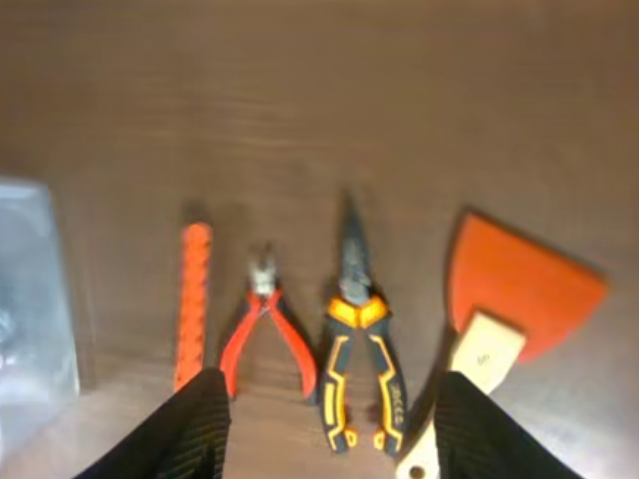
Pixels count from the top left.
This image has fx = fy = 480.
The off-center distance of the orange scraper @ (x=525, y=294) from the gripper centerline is twelve centimetres to the right.
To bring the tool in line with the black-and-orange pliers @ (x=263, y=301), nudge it left.
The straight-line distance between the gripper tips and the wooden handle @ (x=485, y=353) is twenty-four centimetres.
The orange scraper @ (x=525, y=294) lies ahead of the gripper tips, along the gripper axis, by eighteen centimetres.
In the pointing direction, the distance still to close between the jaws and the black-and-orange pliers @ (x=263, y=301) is twenty centimetres.
